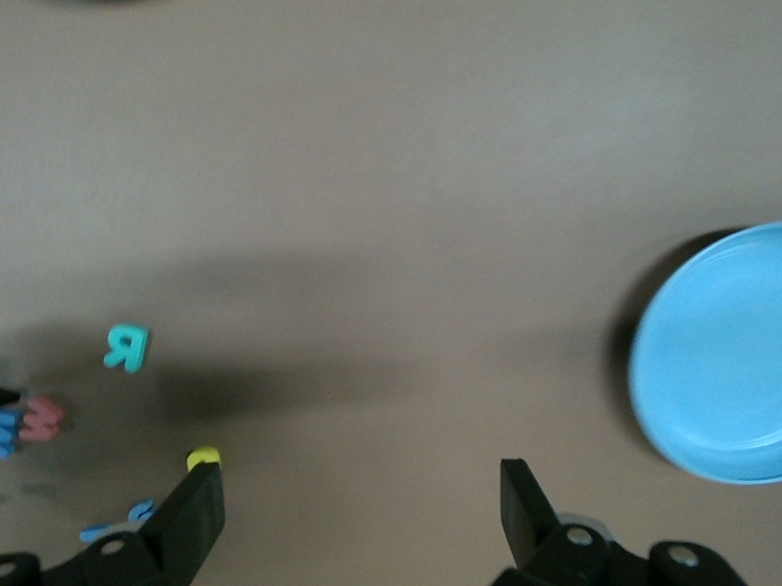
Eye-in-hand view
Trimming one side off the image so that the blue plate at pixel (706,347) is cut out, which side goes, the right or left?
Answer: Right
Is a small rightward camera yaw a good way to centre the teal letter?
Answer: No
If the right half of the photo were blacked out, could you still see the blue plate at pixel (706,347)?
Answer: No
